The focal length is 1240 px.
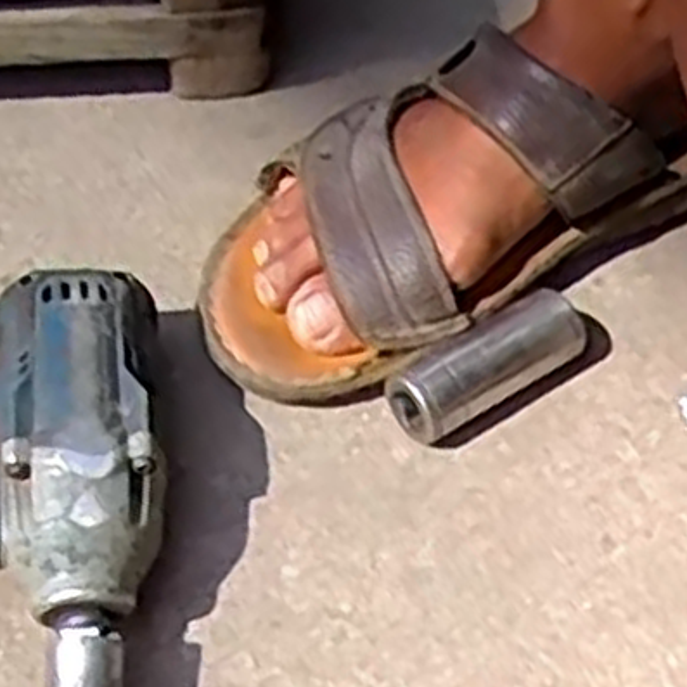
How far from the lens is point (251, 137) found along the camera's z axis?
55.0 centimetres

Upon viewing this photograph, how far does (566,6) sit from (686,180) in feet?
0.344

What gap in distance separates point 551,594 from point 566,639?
16 mm

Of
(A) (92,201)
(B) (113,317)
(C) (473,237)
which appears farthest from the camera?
(A) (92,201)

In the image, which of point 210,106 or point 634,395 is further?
point 210,106

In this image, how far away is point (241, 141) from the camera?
0.547 metres

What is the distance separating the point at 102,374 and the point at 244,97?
0.186 m

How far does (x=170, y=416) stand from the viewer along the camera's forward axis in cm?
47.5

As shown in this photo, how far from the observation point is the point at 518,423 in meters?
0.488

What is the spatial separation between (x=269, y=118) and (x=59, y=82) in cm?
9.4

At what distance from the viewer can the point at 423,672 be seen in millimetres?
432

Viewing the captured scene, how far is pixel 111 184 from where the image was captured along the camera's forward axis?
1.726ft

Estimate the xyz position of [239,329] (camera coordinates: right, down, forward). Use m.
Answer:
(-0.040, -0.005, 0.475)

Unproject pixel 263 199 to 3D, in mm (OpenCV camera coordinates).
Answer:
(-33, -60, 514)

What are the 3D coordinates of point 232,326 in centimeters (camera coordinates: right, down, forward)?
(-4.3, -0.7, 47.6)

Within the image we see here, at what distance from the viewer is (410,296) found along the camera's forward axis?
0.476m

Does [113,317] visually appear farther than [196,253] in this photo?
No

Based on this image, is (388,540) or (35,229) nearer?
(388,540)

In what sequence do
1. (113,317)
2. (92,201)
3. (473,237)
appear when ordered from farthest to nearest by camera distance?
(92,201)
(473,237)
(113,317)

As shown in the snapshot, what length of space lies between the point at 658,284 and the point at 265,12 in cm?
20.2

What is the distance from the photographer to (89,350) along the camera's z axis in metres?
0.418

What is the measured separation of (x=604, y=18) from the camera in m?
0.462

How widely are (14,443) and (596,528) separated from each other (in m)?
0.213
